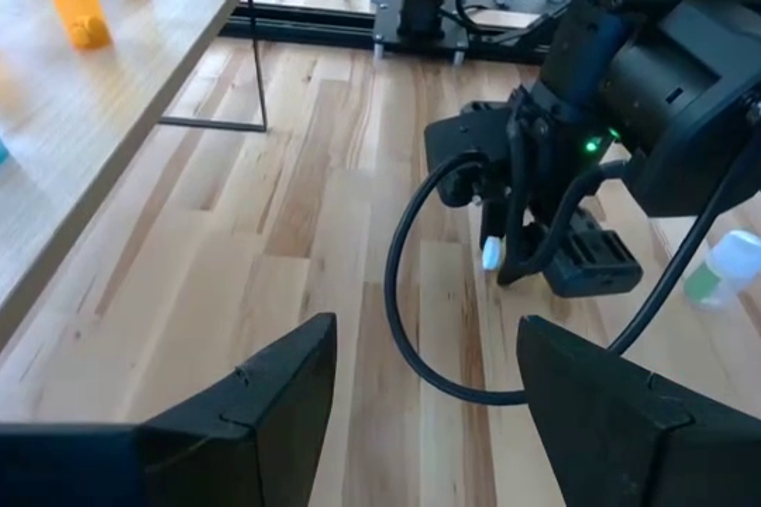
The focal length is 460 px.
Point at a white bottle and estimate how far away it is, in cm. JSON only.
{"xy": [737, 259], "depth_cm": 32.5}
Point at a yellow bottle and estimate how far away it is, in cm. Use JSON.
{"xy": [83, 28], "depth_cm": 26.0}
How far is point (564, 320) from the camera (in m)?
0.346
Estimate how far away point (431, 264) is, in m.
0.373
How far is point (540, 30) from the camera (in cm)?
59.9
